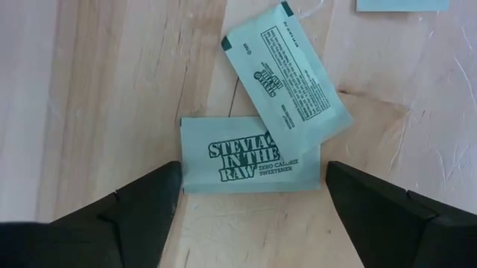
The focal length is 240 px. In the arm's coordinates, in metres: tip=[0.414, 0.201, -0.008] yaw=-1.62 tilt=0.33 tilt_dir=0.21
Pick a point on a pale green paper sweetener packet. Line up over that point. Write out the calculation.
Pale green paper sweetener packet: pixel (234, 163)
Spot straight below the gripper: (259, 174)
Error right in the picture ≈ -0.012 m
Error up in the picture ≈ 0.004 m
Picture right, in the arm's axes = (cos(yaw), sin(yaw)) = (cos(-1.62), sin(-1.62)) = (-0.049, -0.999)
Picture up, in the arm's axes = (-sin(yaw), cos(yaw)) = (0.999, -0.049)
Move = error right · picture right + error up · picture up = -0.012 · (-0.049, -0.999) + 0.004 · (0.999, -0.049) = (0.005, 0.012) m
Goal = tip + move = (0.414, 0.201) + (0.005, 0.012) = (0.419, 0.213) m
Length of the move = √(0.005² + 0.012²) = 0.013 m
Lined up before moving (within 0.02 m)? 0.013 < 0.02, so yes
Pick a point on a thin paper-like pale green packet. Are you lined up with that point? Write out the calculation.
Thin paper-like pale green packet: pixel (267, 47)
Spot straight below the gripper: (259, 174)
Error right in the picture ≈ 0.003 m
Error up in the picture ≈ 0.057 m
Picture right, in the arm's axes = (cos(yaw), sin(yaw)) = (cos(-1.62), sin(-1.62)) = (-0.049, -0.999)
Picture up, in the arm's axes = (-sin(yaw), cos(yaw)) = (0.999, -0.049)
Move = error right · picture right + error up · picture up = 0.003 · (-0.049, -0.999) + 0.057 · (0.999, -0.049) = (0.057, -0.006) m
Goal = tip + move = (0.414, 0.201) + (0.057, -0.006) = (0.471, 0.195) m
Length of the move = √(0.057² + (-0.006)²) = 0.057 m
Lined up (within 0.02 m)? 0.057 ≥ 0.02, so no
